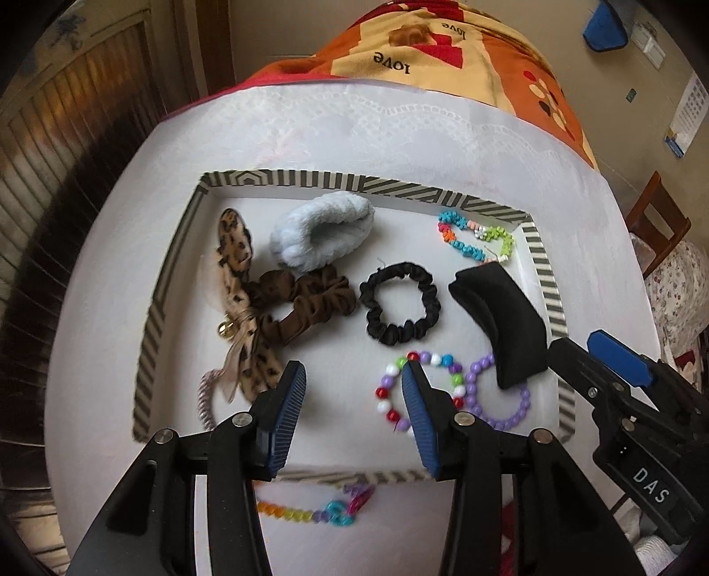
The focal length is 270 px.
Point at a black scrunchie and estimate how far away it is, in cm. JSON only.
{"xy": [399, 335], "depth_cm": 19.5}
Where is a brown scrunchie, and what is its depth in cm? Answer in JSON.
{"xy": [310, 301], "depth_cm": 17.5}
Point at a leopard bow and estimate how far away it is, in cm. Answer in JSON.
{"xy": [235, 248], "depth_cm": 17.0}
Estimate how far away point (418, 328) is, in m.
0.197
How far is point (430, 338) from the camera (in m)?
0.203
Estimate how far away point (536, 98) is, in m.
0.289
